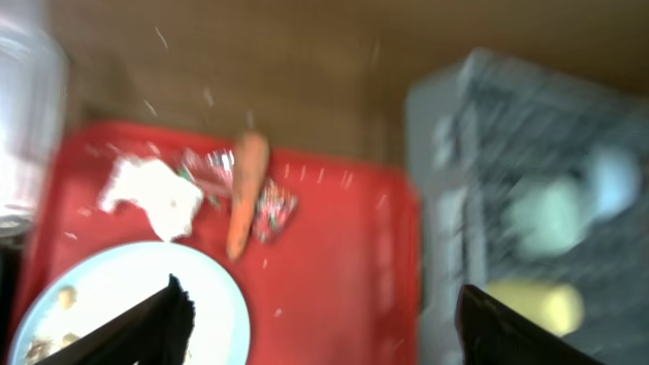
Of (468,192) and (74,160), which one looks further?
(468,192)

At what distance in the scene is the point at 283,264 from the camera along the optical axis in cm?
38.0

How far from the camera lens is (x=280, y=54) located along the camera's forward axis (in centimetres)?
42.4

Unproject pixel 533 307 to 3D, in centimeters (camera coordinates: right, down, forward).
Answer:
(25.3, 15.1, 39.9)

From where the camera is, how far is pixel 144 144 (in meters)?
0.336

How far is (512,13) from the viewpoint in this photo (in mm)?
570

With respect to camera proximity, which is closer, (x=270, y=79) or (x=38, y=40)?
(x=38, y=40)

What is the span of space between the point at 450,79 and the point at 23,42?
452 mm

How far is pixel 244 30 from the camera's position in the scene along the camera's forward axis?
0.407 m

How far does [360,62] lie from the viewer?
0.476 m

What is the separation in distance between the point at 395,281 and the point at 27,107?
438 mm

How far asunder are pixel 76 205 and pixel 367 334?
34.4cm

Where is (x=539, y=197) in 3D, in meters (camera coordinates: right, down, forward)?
(0.296, 0.021, 0.459)

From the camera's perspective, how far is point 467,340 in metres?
0.088

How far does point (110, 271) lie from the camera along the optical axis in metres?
0.305

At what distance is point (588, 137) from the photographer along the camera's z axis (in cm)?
59.2

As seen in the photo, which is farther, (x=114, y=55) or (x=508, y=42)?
(x=508, y=42)

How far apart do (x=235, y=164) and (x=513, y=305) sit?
381mm

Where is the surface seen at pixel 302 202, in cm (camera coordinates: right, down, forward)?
(-2.6, 2.4, 40.2)

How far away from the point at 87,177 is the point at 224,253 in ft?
0.484

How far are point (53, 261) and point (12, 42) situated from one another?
0.661 ft

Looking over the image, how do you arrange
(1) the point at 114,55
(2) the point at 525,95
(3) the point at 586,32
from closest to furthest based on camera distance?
(1) the point at 114,55 < (2) the point at 525,95 < (3) the point at 586,32

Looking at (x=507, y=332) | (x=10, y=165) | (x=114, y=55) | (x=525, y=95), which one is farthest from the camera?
(x=525, y=95)
